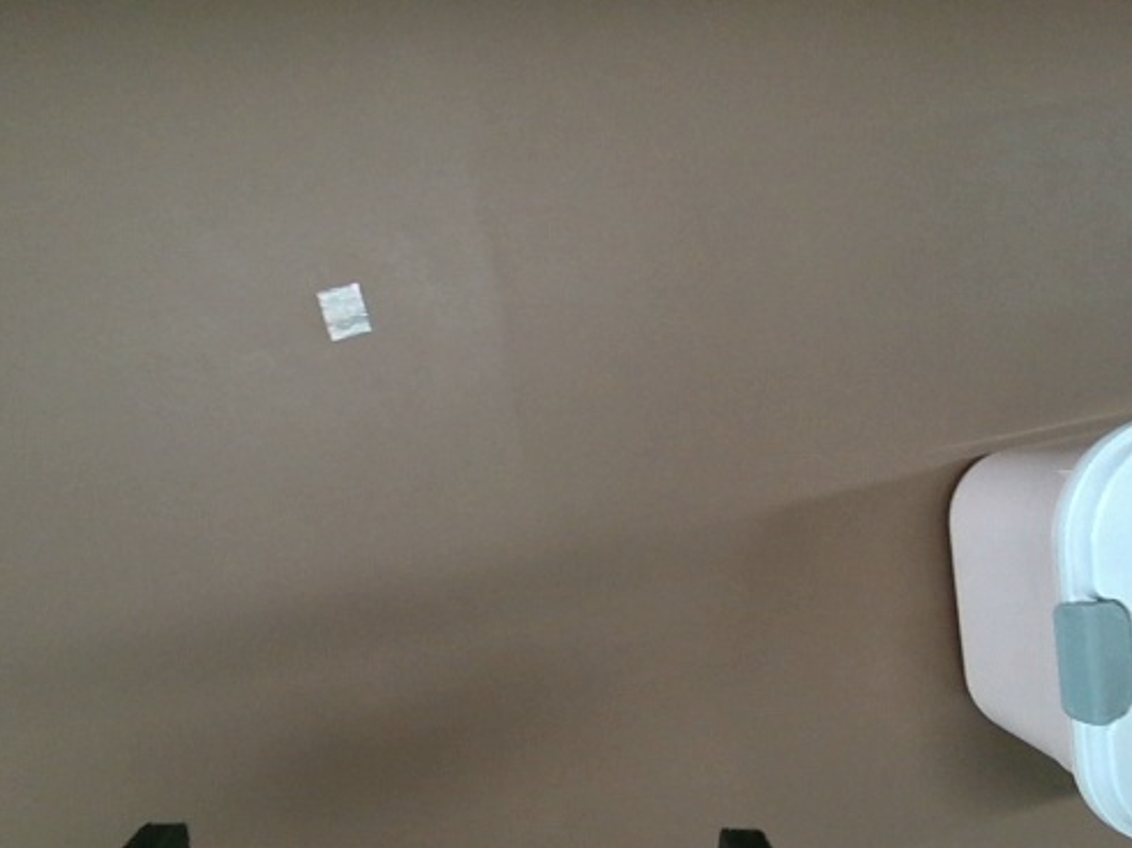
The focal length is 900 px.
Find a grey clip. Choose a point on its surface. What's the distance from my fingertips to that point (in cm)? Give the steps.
Where the fingertips would meet: at (458, 847), depth ≈ 16.4 cm
Grey clip: at (1093, 632), depth ≈ 45.3 cm
Ahead = object depth - fingertip depth = 45.3 - 16.4 = 28.9 cm
Right of the fingertips ≈ 30.7 cm
Down from the fingertips ≈ 0.0 cm
Distance = sqrt(ahead^2 + right^2 + down^2) = sqrt(28.9^2 + 30.7^2 + 0.0^2) = 42.2 cm
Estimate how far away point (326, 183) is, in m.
0.513
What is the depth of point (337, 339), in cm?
52.3
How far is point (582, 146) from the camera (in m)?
0.535
